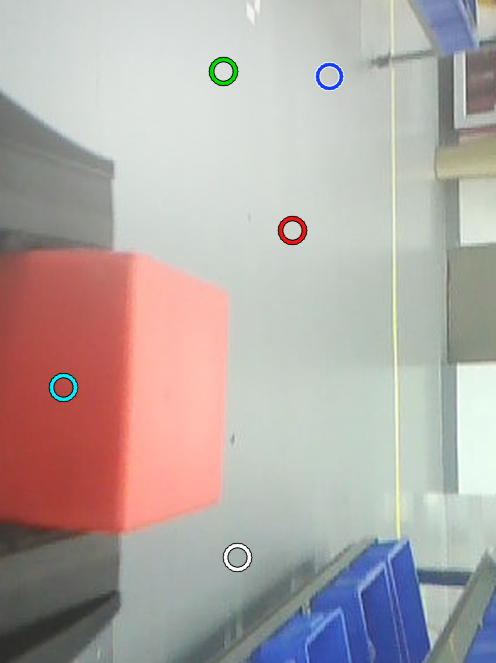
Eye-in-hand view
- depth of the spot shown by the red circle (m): 3.00
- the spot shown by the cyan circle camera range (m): 0.10
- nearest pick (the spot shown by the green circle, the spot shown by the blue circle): spot shown by the green circle
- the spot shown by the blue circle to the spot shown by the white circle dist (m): 1.99
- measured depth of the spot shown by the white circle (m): 2.47
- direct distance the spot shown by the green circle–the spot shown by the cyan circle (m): 2.54
